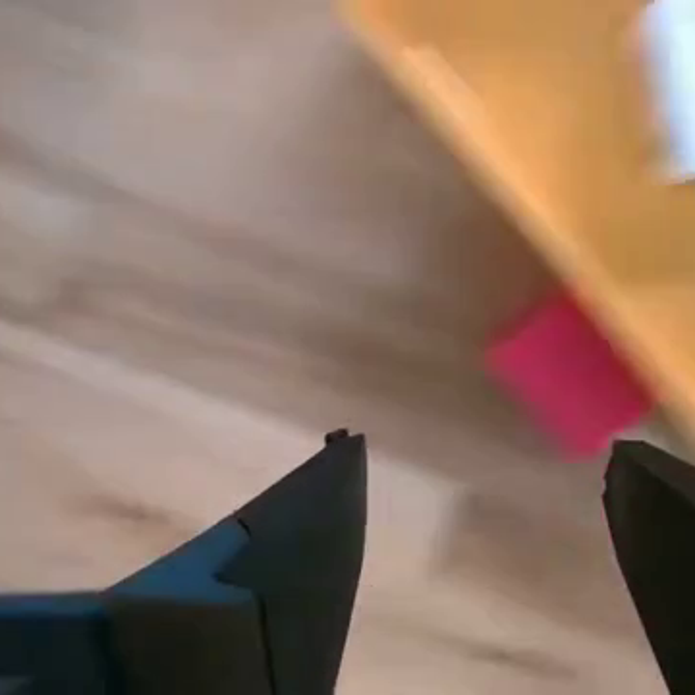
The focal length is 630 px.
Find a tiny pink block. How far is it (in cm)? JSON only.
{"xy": [570, 371], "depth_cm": 18.2}
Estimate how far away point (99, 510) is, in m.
0.202
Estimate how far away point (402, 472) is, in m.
0.198
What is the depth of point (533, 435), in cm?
19.5
